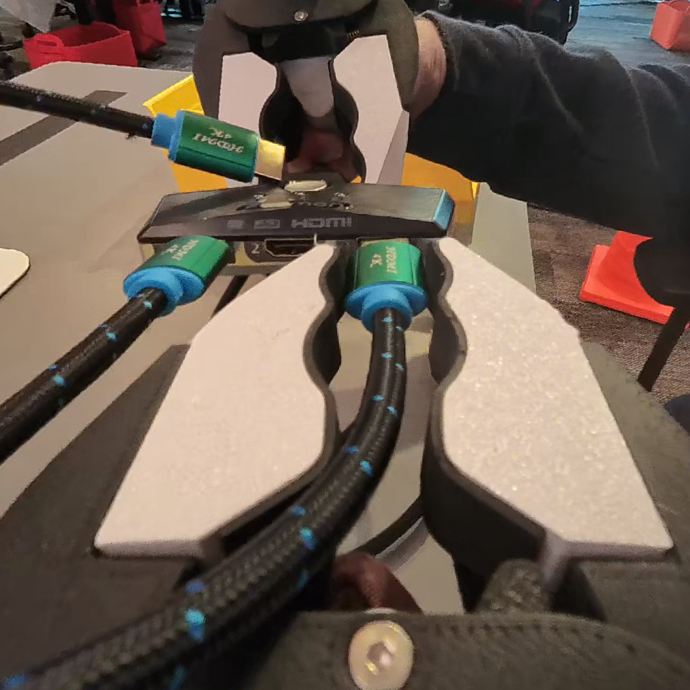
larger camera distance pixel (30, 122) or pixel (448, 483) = Pixel (30, 122)
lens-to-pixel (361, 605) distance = 21.7cm
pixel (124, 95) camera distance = 76.1cm
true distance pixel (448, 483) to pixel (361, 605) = 16.7cm
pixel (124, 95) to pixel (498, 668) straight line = 87.9cm
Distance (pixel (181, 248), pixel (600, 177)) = 28.9cm
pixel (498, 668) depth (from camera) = 5.1cm
